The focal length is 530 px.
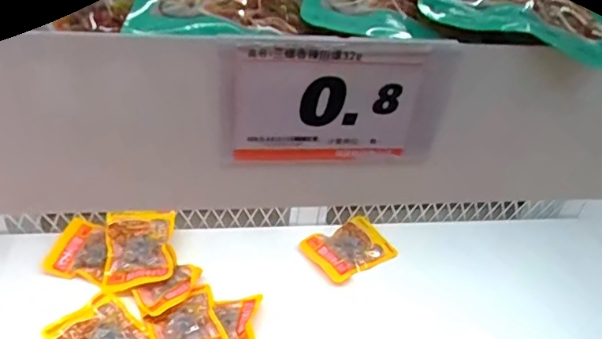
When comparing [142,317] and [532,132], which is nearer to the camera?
[532,132]

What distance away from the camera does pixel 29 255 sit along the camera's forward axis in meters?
0.66

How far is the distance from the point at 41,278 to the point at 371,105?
552 millimetres

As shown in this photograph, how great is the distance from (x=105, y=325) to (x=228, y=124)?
0.44m

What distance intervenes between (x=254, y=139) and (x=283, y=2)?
0.209 ft

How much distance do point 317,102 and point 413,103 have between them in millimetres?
44

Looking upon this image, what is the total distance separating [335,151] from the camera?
0.823 ft

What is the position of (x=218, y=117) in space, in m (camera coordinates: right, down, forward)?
(-0.036, -0.022, 0.229)

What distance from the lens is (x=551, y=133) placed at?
0.29 m

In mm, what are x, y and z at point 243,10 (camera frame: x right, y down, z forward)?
(-26, -71, 236)

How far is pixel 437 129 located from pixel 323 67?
67mm

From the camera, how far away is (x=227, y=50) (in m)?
0.21

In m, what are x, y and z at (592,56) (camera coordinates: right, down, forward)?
(0.130, -0.050, 0.236)

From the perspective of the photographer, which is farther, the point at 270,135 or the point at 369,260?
the point at 369,260

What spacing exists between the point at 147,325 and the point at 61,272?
0.461 feet

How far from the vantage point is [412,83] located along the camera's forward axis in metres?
0.23

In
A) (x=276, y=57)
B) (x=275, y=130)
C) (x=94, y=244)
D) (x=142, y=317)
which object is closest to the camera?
(x=276, y=57)

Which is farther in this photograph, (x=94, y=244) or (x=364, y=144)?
(x=94, y=244)

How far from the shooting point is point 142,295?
24.50 inches

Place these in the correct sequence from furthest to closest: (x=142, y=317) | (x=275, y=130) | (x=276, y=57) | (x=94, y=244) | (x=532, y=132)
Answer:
1. (x=94, y=244)
2. (x=142, y=317)
3. (x=532, y=132)
4. (x=275, y=130)
5. (x=276, y=57)

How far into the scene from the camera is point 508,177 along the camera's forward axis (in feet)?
1.18

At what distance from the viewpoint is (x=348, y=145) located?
0.25 meters

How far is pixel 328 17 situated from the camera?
0.779 feet
